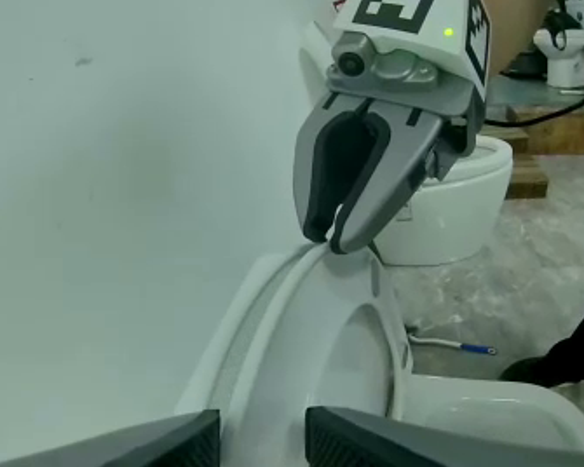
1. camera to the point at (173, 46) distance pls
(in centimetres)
38.4 cm
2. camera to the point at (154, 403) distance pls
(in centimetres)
27.9 cm
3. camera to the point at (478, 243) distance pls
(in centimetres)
99.7 cm
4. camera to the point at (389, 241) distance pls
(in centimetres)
108.1 cm
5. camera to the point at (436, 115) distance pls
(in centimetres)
14.6 cm
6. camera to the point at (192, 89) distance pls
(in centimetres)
41.5 cm
